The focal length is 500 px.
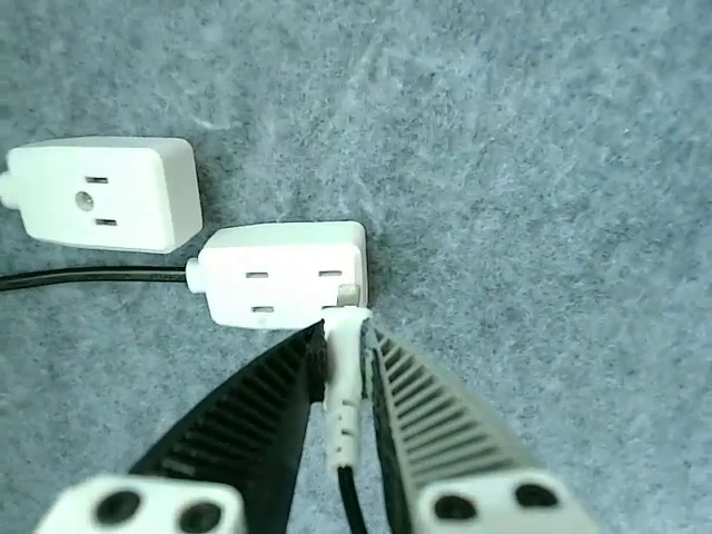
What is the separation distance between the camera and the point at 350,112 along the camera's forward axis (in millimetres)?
150

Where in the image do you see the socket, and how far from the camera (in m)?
[277, 275], 0.150 m

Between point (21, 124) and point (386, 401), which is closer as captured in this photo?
point (386, 401)

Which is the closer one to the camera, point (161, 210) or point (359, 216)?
point (161, 210)

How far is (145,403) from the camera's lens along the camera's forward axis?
0.20 meters

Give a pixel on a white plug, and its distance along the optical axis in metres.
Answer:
[344, 384], 0.129 metres

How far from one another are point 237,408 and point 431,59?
0.11 m

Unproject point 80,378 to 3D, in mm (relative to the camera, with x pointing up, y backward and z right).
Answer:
(-42, -194, -106)

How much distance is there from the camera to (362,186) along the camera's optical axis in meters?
0.16

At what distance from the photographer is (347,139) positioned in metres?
0.15

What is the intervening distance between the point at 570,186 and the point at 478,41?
52 mm

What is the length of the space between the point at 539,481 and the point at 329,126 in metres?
0.11

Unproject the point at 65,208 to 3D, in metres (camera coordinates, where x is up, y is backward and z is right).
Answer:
(0.017, -0.144, -0.083)

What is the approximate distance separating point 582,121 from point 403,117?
52 millimetres

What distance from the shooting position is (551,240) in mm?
164

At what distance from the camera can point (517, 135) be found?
150 millimetres

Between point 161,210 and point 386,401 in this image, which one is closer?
point 386,401

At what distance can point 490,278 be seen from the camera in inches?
6.72

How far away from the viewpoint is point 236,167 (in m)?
0.16
